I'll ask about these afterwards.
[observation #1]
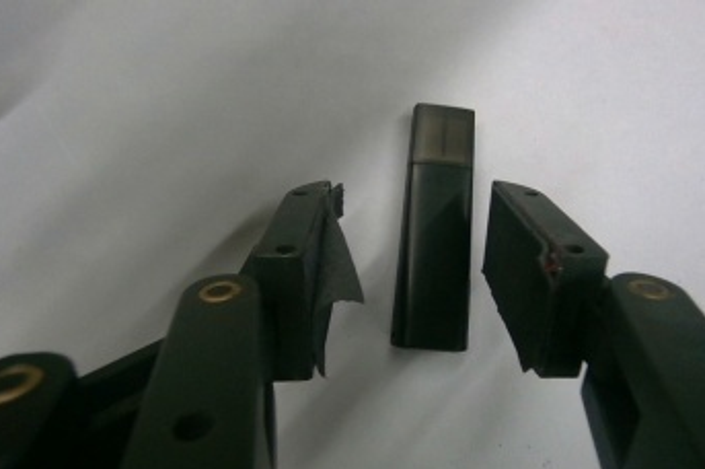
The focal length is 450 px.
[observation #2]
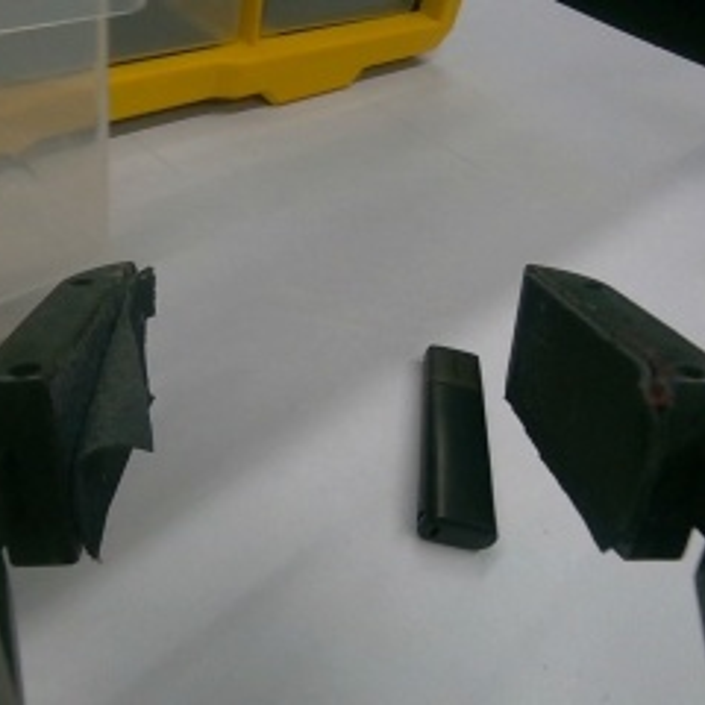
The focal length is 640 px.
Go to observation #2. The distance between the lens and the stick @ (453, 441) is 0.164 metres.
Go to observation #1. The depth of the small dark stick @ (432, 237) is 0.110 metres.
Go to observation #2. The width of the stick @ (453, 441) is 0.017 metres.
